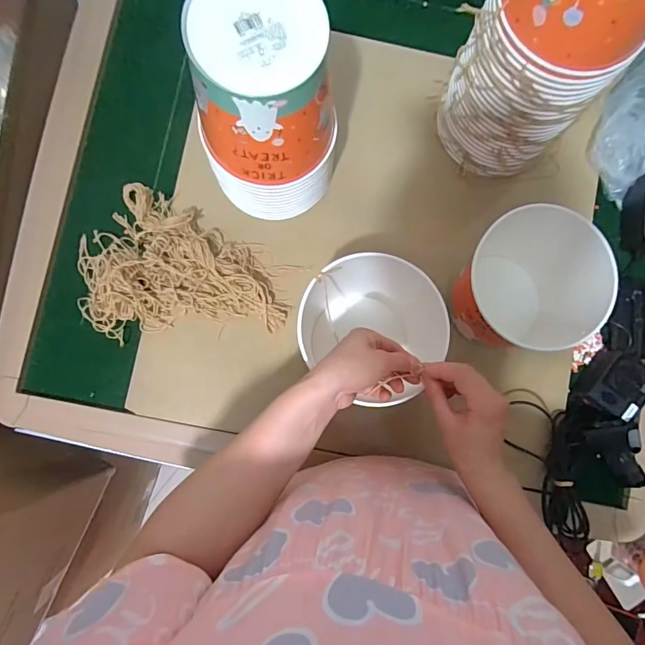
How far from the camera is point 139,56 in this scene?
2.073 feet

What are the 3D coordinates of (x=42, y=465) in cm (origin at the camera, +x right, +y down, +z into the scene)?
(-53.8, 27.9, 78.9)

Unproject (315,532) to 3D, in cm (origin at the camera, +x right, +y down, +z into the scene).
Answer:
(-0.5, 15.3, 29.1)

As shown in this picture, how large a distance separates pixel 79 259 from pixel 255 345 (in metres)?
0.27

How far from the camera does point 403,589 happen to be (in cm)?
25.3

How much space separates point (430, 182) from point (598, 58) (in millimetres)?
237

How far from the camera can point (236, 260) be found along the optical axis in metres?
0.58

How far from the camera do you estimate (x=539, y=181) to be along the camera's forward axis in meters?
0.65

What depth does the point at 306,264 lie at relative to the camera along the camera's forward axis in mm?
597

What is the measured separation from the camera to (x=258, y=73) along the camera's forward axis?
40.0cm

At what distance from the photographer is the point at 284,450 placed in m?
0.35

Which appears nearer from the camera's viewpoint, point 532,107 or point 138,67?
point 532,107

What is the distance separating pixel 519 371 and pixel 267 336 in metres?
0.35

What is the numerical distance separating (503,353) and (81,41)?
2.410 ft

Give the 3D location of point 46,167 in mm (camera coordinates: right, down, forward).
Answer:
(-379, -209, 604)

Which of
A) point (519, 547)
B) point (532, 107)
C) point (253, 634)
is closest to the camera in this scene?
point (253, 634)

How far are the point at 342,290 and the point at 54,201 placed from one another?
411mm

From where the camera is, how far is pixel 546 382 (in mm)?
581

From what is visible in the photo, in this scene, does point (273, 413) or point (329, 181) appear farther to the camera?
point (329, 181)

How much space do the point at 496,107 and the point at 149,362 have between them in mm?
536

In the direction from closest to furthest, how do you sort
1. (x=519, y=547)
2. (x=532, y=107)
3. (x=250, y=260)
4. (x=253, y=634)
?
1. (x=253, y=634)
2. (x=519, y=547)
3. (x=532, y=107)
4. (x=250, y=260)

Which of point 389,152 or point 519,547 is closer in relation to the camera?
point 519,547

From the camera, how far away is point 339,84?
2.100 feet
